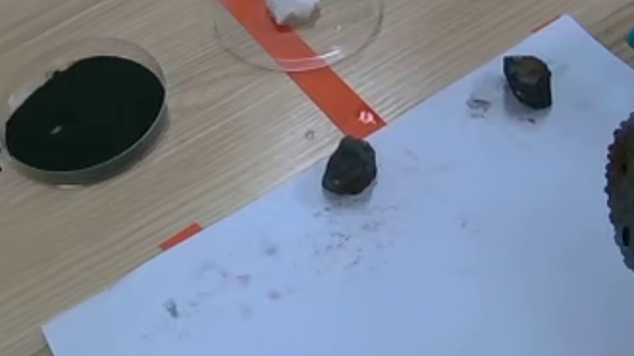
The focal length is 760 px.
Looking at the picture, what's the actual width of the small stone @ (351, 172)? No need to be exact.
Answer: Around 22 mm.
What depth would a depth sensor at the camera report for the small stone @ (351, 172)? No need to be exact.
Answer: Around 334 mm.
